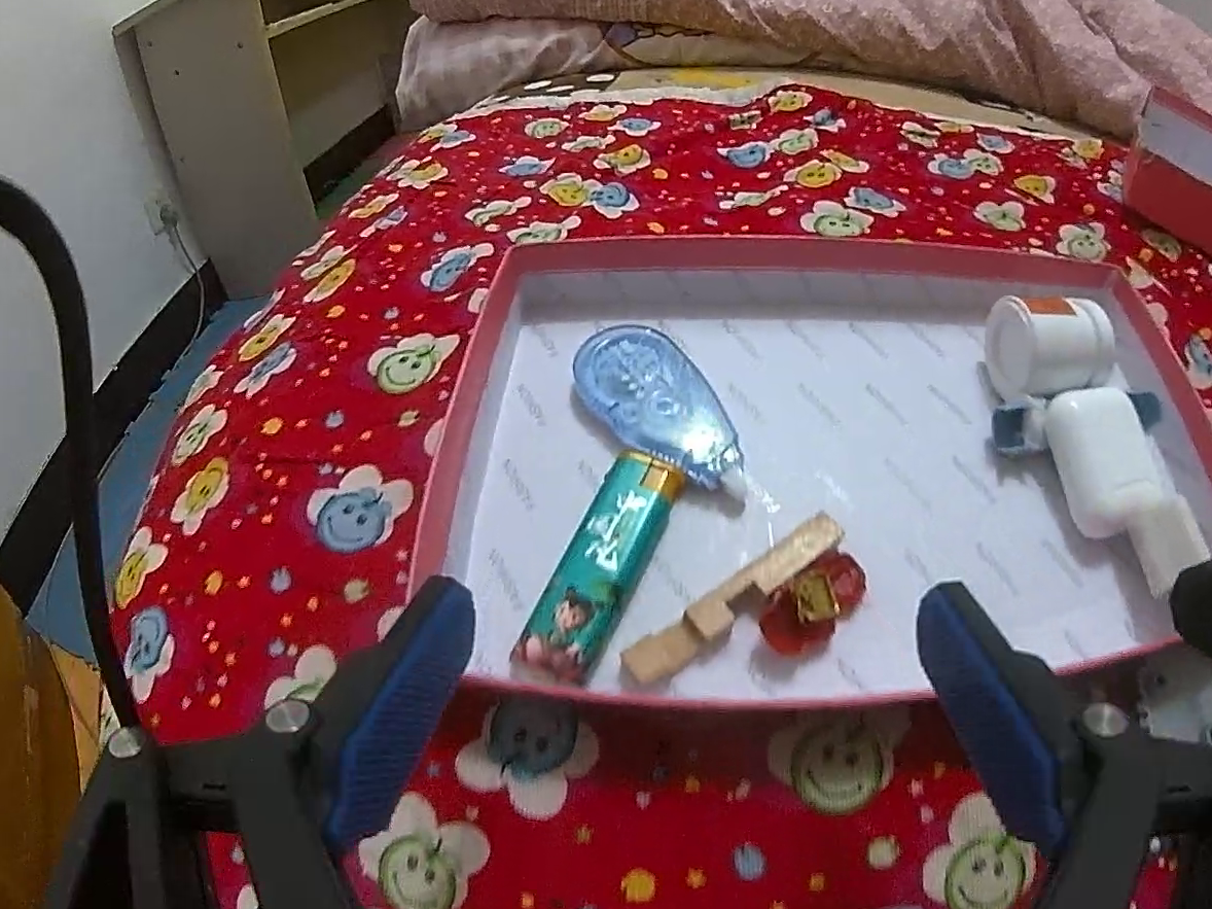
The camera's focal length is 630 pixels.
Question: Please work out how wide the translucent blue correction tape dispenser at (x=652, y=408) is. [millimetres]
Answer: 39 millimetres

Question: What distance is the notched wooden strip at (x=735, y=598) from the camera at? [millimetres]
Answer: 178 millimetres

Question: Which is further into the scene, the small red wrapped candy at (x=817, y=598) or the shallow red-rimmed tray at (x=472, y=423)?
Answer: the shallow red-rimmed tray

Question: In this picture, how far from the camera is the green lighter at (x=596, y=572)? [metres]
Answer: 0.180 metres

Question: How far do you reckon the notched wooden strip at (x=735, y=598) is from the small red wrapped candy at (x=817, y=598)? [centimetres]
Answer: 2.4 centimetres

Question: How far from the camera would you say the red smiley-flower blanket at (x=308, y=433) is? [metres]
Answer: 0.223 metres

